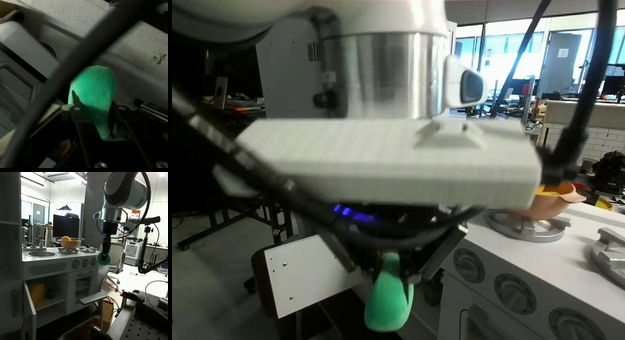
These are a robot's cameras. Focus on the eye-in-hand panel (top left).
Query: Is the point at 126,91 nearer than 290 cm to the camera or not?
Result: yes
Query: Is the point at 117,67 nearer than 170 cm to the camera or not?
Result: yes
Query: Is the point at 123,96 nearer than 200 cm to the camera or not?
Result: yes
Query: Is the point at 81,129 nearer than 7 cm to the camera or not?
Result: no
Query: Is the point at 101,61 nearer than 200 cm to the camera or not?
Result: yes
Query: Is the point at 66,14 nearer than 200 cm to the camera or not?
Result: yes
